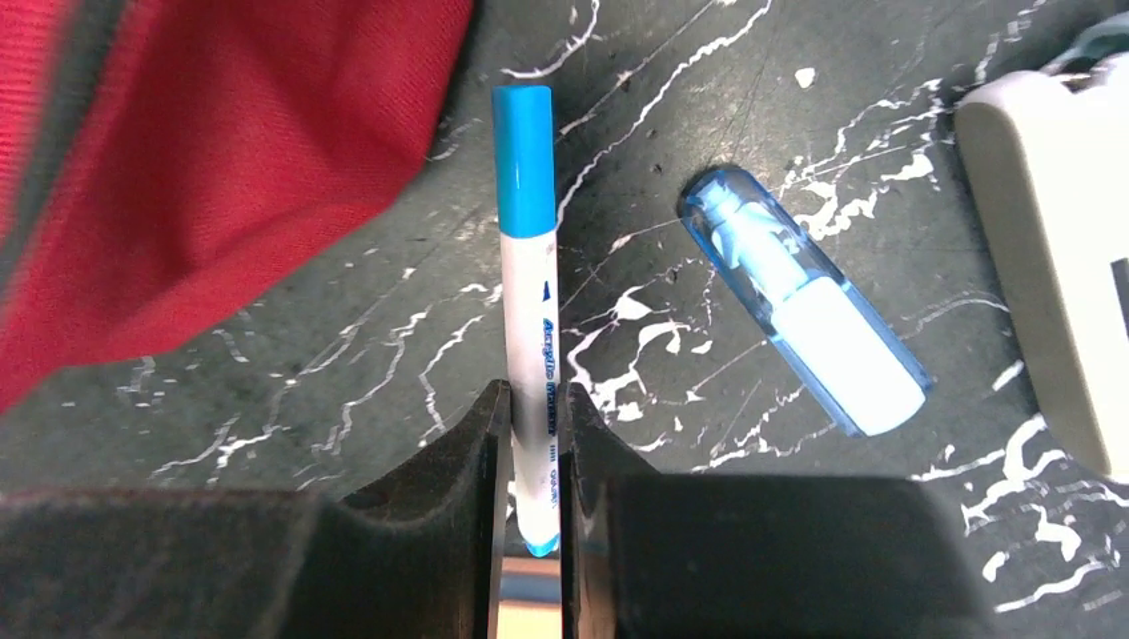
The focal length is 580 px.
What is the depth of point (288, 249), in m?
0.141
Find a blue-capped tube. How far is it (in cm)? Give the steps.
Position in the image: (806, 321)
Opposite edges: (701, 180), (901, 422)
Apparent span = sqrt((901 - 701)^2 + (422 - 180)^2) = 314 px
Physical span ≈ 8.2 cm
Depth = focal length * physical span / apparent span = 580 * 8.2 / 314 = 15.1 cm
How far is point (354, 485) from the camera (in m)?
0.203
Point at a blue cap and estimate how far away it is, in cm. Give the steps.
Position in the image: (525, 165)
Opposite edges: (522, 85), (527, 237)
Apparent span = sqrt((527 - 522)^2 + (237 - 85)^2) = 152 px
Physical span ≈ 3.0 cm
Depth = focal length * physical span / apparent span = 580 * 3.0 / 152 = 11.4 cm
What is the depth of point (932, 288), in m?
0.155
